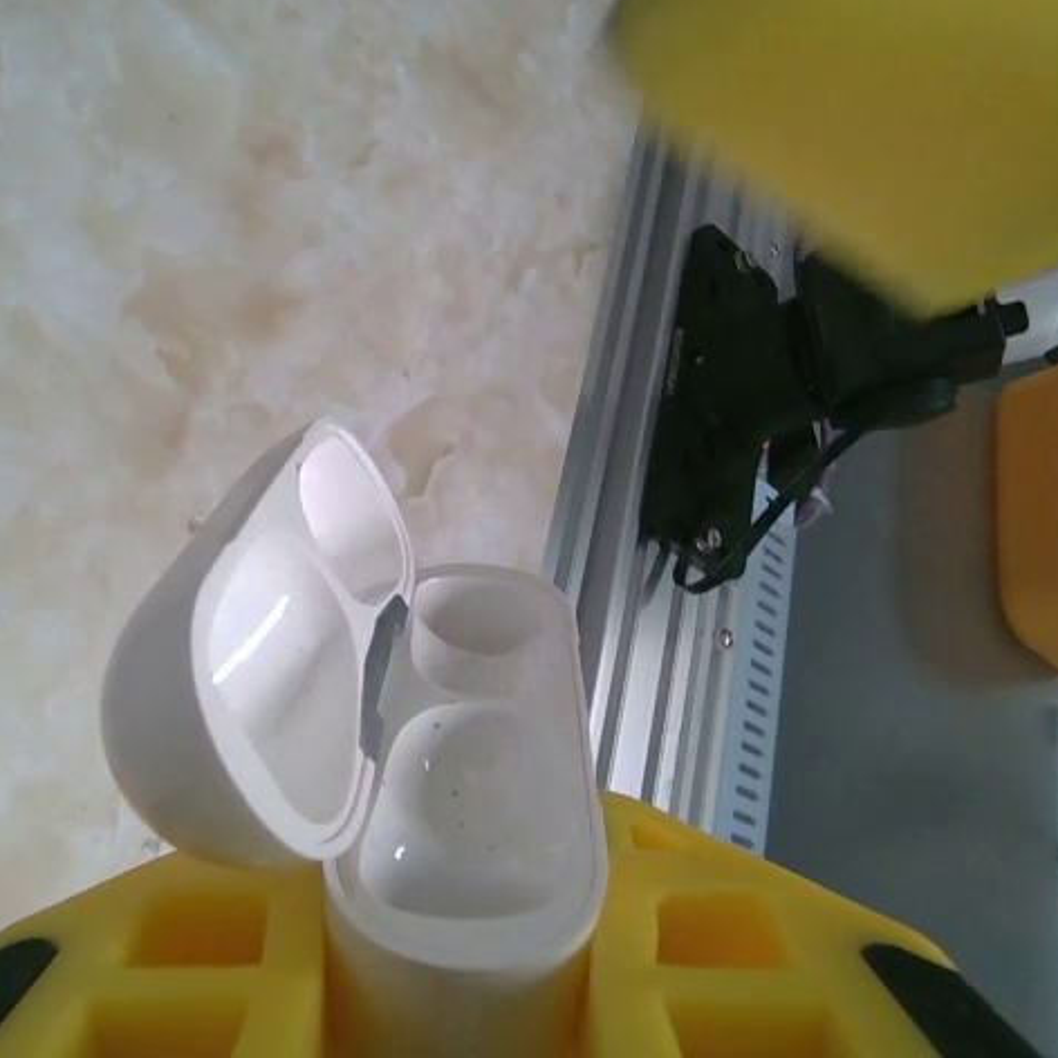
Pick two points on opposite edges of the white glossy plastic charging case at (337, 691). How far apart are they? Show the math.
Physical size: about 4.1 cm
Opposite edges: (195, 535), (580, 957)
Apparent size = sqrt((580 - 195)^2 + (957 - 535)^2) = 571 px
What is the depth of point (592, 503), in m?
0.406
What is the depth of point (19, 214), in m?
0.281
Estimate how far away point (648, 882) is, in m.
0.068
